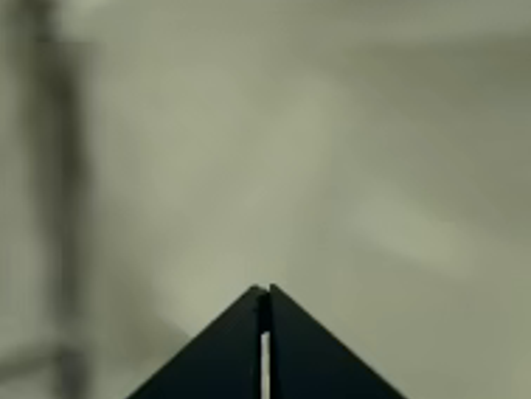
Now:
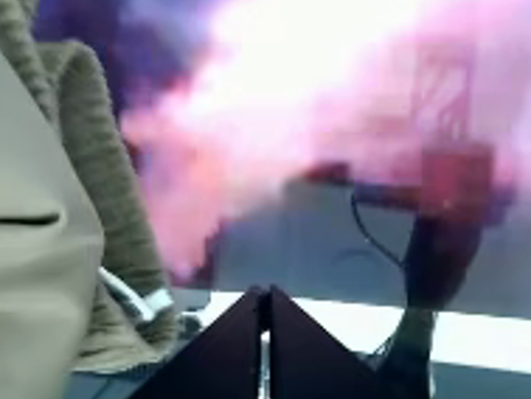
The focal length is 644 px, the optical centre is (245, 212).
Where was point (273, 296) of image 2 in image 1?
on the gripper
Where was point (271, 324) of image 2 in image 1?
on the gripper
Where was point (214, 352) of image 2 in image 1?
on the gripper
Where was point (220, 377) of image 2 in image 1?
on the gripper
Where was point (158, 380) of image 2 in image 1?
on the gripper
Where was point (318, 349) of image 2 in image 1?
on the gripper
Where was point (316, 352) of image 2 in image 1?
on the gripper
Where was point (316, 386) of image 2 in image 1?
on the gripper
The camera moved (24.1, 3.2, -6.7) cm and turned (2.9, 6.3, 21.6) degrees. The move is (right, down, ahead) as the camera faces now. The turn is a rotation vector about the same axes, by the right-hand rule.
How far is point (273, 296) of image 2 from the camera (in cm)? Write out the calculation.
In image 1: it moves with the camera, so can't triangulate
Depth by eye ~ 18.6 cm
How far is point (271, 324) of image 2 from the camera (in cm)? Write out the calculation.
In image 1: it moves with the camera, so can't triangulate
Depth by eye ~ 16.6 cm
